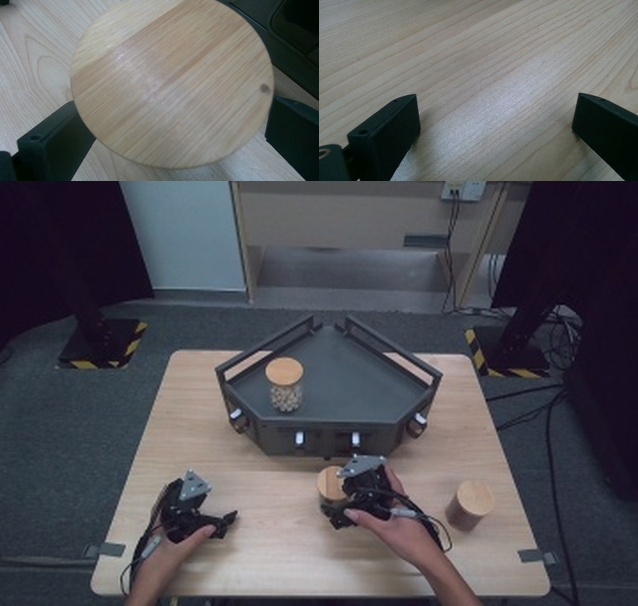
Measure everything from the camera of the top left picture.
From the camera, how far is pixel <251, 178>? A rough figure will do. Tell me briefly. Depth: 5 inches.
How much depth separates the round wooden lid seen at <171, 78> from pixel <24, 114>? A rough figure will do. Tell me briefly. Around 3 inches deeper.
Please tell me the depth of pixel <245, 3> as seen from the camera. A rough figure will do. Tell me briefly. 5 inches from the camera.
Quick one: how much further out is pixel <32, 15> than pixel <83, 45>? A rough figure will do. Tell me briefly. Estimated 5 inches.
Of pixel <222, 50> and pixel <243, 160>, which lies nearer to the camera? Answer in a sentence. I'd say pixel <222, 50>.
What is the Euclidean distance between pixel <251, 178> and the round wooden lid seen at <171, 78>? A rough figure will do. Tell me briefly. About 4 inches, straight-line.
